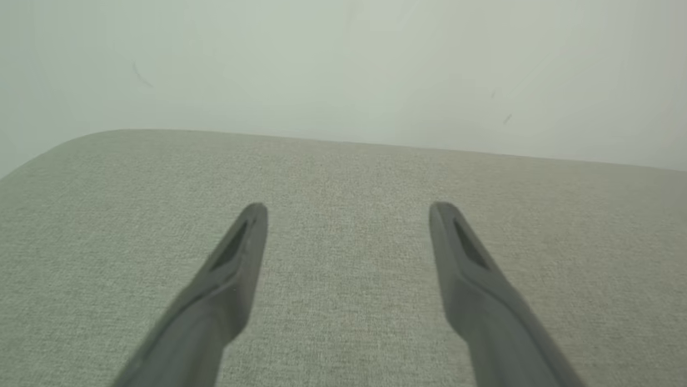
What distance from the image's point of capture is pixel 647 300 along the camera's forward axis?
0.269m

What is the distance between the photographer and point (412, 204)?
35.0 cm

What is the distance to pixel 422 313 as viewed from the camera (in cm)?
24.8

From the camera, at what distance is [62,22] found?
1.921 ft

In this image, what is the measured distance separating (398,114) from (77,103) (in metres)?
0.514

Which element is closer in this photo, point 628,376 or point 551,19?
point 628,376

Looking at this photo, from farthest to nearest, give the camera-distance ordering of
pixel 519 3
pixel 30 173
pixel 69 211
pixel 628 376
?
pixel 519 3
pixel 30 173
pixel 69 211
pixel 628 376

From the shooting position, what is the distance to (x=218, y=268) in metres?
0.087

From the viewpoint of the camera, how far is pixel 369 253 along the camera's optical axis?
0.291m

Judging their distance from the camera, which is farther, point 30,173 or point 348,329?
point 30,173

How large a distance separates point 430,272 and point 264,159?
0.217 metres

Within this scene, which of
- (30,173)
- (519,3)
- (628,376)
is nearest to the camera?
(628,376)

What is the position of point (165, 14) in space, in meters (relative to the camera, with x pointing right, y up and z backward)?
(-0.255, 0.257, -0.582)

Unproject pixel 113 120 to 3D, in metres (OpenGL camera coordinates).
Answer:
(-0.372, 0.118, -0.653)

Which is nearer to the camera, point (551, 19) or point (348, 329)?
point (348, 329)

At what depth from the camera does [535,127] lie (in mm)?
652

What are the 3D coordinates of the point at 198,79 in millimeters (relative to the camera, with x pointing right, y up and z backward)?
(-221, 174, -623)

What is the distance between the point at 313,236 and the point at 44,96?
596mm

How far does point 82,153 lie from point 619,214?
538 millimetres

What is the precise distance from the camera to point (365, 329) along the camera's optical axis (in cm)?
23.7

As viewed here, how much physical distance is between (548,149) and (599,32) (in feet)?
0.607

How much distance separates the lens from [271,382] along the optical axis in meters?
0.207

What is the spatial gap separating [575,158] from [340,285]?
581 mm
